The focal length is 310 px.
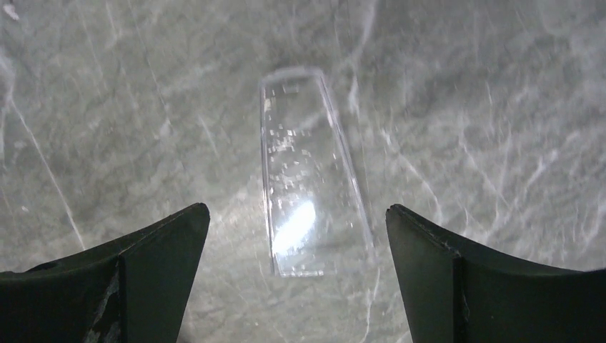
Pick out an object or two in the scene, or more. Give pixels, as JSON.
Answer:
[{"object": "small clear plastic strip", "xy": [311, 171]}]

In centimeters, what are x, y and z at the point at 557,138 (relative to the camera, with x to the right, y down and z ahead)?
(15.4, -2.0, 19.0)

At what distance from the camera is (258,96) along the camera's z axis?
189 mm

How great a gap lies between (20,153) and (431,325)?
273mm

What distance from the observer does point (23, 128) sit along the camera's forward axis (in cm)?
20.6

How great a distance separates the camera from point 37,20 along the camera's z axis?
178 mm

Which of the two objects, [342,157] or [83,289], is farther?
[342,157]

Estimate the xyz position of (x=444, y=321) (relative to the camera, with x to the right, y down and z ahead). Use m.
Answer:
(0.038, 0.043, 0.087)

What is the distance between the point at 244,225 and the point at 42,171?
0.487 feet

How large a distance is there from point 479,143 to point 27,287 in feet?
0.701

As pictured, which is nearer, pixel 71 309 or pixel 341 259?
pixel 71 309

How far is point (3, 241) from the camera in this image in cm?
24.7

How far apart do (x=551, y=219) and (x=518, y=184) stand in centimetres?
3.9

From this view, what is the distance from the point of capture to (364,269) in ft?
0.785

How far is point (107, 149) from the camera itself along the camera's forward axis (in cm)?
20.9

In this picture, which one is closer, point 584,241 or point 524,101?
point 524,101

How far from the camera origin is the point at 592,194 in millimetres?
204

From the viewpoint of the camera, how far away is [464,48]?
6.78 inches
